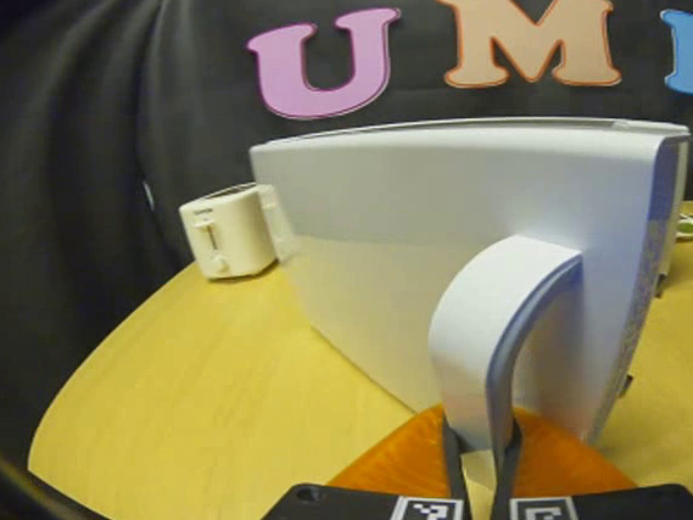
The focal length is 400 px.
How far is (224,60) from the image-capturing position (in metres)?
0.711

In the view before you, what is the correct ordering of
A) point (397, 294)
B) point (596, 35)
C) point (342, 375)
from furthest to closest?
point (596, 35) → point (342, 375) → point (397, 294)

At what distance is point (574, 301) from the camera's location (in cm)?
8.5

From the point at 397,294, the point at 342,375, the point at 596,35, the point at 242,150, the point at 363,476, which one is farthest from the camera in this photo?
the point at 242,150

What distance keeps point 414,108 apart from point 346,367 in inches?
22.98

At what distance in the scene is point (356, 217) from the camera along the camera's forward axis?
0.179 meters

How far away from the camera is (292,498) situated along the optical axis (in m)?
0.075

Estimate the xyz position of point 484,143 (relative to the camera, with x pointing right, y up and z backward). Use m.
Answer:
(0.035, 0.036, -0.095)

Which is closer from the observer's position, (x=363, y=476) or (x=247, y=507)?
(x=363, y=476)

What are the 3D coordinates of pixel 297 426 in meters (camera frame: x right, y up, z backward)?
(-0.046, -0.140, -0.274)

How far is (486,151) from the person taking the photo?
0.096 metres

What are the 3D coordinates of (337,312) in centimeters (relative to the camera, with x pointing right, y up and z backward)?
(-0.7, -4.1, -27.2)

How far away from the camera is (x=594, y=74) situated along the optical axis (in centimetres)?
57.1

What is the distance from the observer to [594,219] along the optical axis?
73 millimetres

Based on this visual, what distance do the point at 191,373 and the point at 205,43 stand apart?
2.447ft

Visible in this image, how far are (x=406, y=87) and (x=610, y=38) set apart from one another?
42.7 centimetres

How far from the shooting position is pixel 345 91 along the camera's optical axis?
710mm

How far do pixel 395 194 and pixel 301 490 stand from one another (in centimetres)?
11.4

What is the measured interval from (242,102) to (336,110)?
0.689 feet

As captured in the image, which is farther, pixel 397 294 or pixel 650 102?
pixel 650 102

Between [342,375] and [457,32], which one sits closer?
[342,375]

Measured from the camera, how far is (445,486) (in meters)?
0.078

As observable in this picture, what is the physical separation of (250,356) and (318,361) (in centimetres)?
8.5
